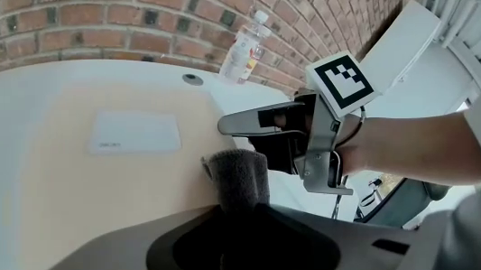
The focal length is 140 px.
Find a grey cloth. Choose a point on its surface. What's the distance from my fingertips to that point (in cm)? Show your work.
Where the fingertips would meet: pixel (249, 201), depth ≈ 11.0 cm
Grey cloth: pixel (238, 172), depth ≈ 9.7 cm
Ahead = object depth - fingertip depth = 9.7 - 11.0 = -1.3 cm
Right of the fingertips ≈ -0.9 cm
Down from the fingertips ≈ -2.9 cm
Distance = √(ahead² + right² + down²) = √((-1.3)² + (-0.9)² + (-2.9)²) = 3.3 cm
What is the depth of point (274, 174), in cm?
27.0
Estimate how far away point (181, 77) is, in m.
0.325
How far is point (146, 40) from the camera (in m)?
0.261
